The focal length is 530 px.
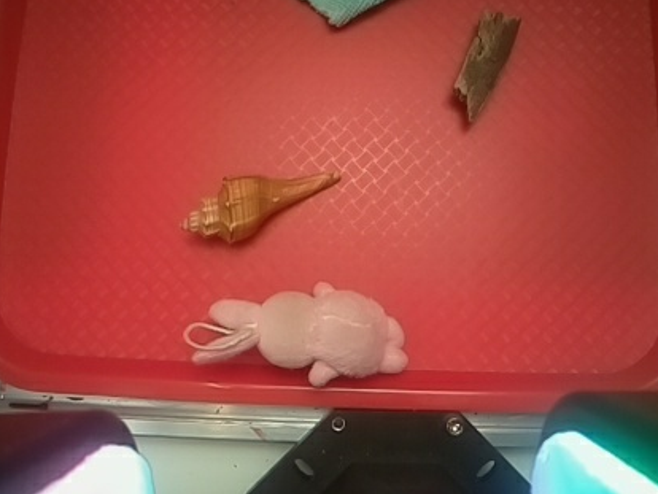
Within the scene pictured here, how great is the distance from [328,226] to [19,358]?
191mm

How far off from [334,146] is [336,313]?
0.325 feet

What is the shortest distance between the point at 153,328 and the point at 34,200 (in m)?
0.105

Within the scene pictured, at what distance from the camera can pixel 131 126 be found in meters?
0.305

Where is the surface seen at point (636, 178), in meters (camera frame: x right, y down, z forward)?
(0.176, -0.039, 0.294)

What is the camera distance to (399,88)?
302 millimetres

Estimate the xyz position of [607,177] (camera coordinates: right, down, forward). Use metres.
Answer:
(0.159, -0.040, 0.294)

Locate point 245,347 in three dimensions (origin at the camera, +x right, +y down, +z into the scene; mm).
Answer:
(-41, 49, 254)

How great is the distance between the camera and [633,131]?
0.296 m

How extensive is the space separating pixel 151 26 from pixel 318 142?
12.5cm

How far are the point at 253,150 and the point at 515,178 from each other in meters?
0.150

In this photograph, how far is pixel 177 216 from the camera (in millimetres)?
299

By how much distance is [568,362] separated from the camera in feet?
0.935

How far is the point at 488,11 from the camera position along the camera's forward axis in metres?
0.293

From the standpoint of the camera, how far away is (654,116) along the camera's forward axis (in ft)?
0.974

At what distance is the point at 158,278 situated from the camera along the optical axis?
0.973ft

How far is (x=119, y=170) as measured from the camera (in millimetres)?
303

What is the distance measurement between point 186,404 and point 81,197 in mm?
134
